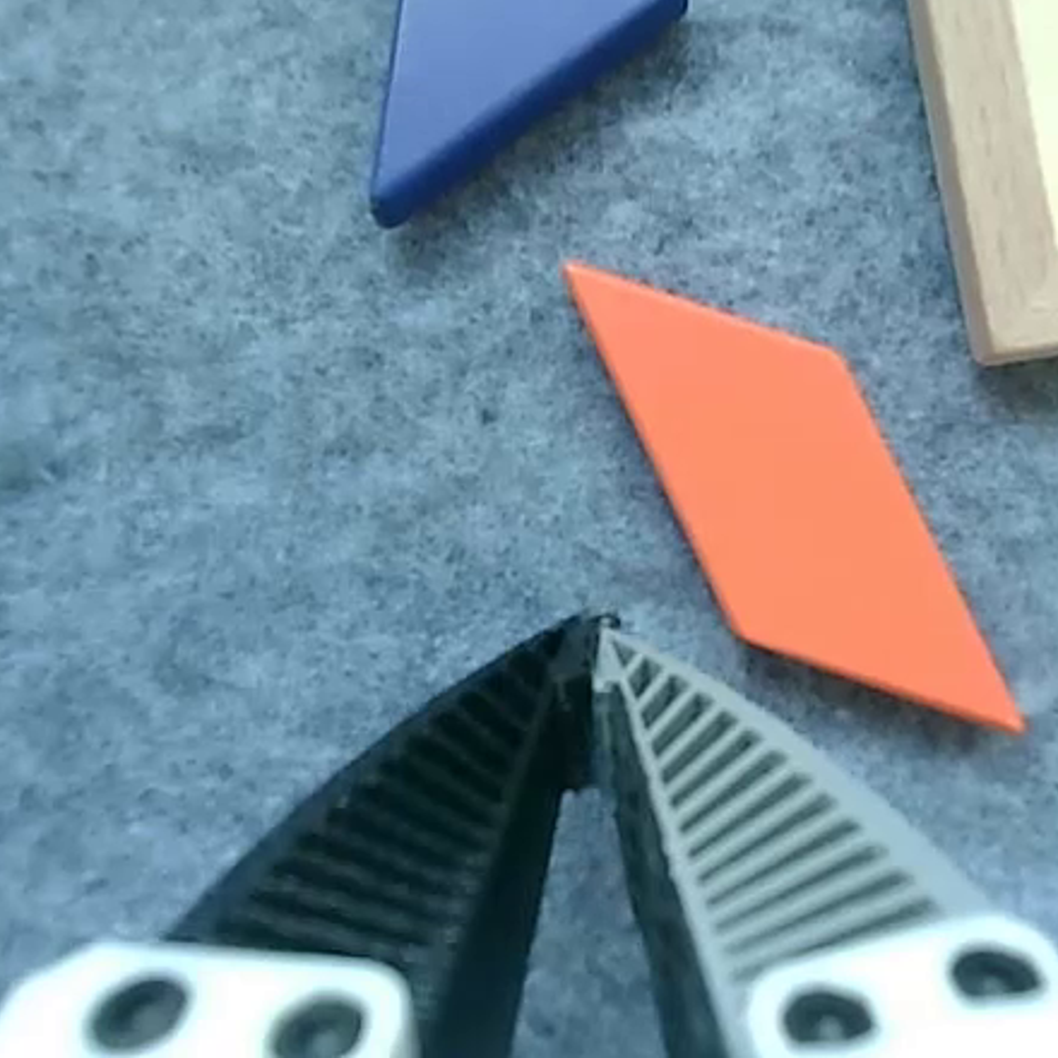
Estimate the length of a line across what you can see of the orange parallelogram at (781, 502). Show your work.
True size ≈ 2.5 cm
Endpoints: (693, 547), (888, 450)
Size in the image = sqrt((888 - 693)^2 + (547 - 450)^2) = 218 px
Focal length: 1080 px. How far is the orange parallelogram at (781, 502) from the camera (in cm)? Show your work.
Distance = focal length * true size / size in the image = 1080 * 2.5 / 218 = 12.4 cm
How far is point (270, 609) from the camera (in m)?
0.13
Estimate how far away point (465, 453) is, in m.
0.13
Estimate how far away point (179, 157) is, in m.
0.14
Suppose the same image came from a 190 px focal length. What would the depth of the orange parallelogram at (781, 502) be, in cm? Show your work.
Distance = focal length * true size / size in the image = 190 * 2.5 / 218 = 2.2 cm
